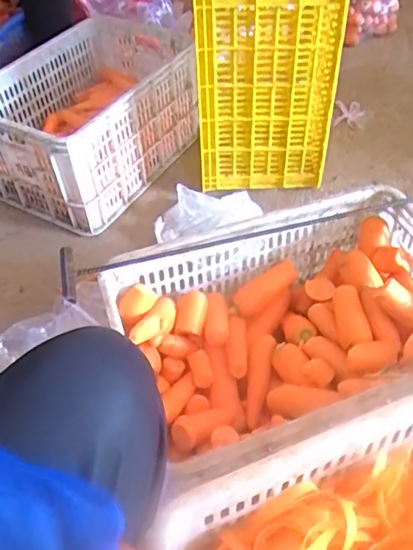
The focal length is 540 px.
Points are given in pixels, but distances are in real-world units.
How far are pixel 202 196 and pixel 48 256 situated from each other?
0.38 metres

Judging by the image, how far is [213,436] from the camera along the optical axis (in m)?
0.73

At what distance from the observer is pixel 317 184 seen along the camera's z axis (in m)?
1.35

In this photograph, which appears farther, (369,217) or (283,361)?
(369,217)

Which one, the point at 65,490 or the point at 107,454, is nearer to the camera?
the point at 65,490

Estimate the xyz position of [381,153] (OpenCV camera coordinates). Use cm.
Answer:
(47.4, -33.0, 143.1)

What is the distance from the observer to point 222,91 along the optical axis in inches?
44.47

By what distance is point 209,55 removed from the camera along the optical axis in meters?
1.07

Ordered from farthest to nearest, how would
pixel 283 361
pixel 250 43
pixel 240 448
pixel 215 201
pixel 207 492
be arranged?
pixel 215 201, pixel 250 43, pixel 283 361, pixel 240 448, pixel 207 492

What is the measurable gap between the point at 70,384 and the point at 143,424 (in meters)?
0.07

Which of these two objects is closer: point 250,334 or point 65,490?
point 65,490

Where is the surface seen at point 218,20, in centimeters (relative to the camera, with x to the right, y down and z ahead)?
(2.4, -50.0, 103.3)

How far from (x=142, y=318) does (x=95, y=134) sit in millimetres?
501

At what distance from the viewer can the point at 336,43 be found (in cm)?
107.0

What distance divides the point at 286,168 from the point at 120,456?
991 millimetres

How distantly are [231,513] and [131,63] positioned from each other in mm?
1397

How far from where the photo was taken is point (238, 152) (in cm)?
127.0

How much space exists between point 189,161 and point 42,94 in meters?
0.44

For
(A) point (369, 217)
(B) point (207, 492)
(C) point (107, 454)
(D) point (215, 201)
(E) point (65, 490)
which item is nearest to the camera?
(E) point (65, 490)

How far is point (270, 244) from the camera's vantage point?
923 mm

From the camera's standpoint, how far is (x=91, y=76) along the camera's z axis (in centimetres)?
157.7

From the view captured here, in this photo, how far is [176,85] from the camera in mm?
1338

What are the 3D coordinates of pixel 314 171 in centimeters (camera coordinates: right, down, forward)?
(26.8, -25.7, 131.9)
